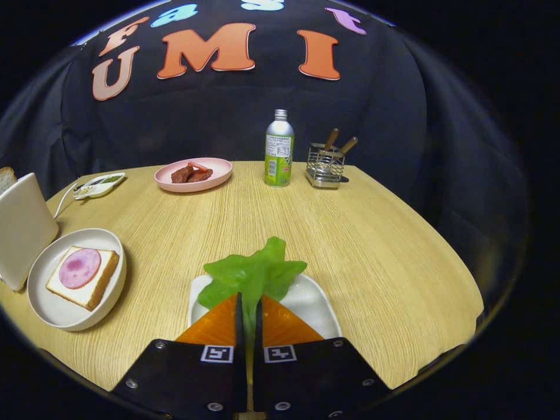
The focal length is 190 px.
Looking at the spot at pixel (262, 185) and the white tray @ (314, 303), the camera sits closer to the white tray @ (314, 303).
Looking at the pale wood-grain table @ (367, 245) and the pink plate @ (216, 169), the camera sits closer to the pale wood-grain table.
Looking at the spot at pixel (142, 138) and the spot at pixel (406, 258), the camera sits closer to the spot at pixel (406, 258).
